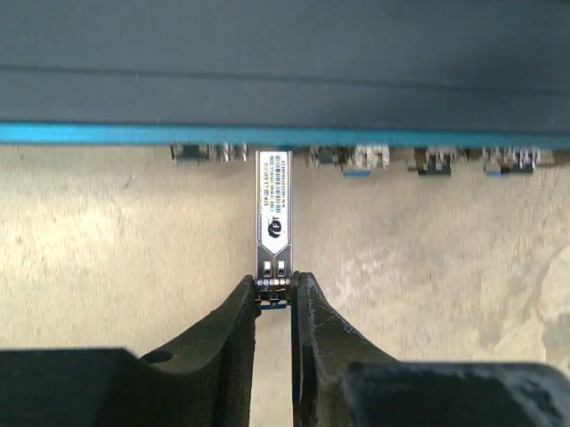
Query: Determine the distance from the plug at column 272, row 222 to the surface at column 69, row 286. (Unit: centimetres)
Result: 9.2 cm
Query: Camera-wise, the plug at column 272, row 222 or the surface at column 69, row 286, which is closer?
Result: the plug at column 272, row 222
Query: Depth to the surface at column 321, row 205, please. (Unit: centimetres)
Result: 17.5 cm
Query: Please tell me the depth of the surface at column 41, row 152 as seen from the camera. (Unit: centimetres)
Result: 15.5 cm
